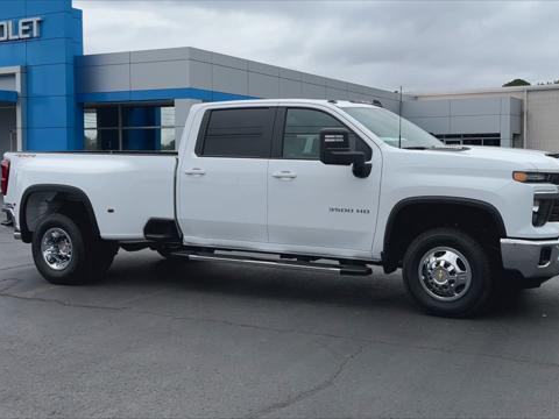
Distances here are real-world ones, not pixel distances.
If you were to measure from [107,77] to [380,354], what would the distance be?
23533mm

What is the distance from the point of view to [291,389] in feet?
16.7

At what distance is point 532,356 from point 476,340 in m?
0.58

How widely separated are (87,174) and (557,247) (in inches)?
206

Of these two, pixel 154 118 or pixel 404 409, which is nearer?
pixel 404 409

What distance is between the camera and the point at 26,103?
1128 inches

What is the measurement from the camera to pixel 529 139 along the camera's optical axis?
140 feet

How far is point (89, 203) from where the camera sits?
28.3ft

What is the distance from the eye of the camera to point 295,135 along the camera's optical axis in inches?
303

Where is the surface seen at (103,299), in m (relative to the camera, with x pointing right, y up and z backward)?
(-1.95, -1.00, -8.17)

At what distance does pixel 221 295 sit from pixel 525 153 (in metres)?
3.61

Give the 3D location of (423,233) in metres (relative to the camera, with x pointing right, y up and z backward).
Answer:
(1.40, -0.23, -7.13)

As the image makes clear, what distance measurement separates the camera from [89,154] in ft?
28.8

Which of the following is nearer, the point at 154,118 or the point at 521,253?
the point at 521,253

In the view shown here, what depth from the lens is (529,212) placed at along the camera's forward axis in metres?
6.42

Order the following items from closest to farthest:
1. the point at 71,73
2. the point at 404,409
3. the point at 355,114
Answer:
1. the point at 404,409
2. the point at 355,114
3. the point at 71,73

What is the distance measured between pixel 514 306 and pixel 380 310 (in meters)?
1.38

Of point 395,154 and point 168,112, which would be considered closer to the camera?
point 395,154

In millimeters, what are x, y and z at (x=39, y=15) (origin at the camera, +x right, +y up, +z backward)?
(-9113, 7351, -28100)

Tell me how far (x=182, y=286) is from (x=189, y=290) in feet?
0.81

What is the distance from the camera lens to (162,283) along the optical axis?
9.07 meters

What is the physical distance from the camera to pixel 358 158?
6933 millimetres

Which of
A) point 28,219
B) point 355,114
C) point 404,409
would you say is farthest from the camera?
point 28,219
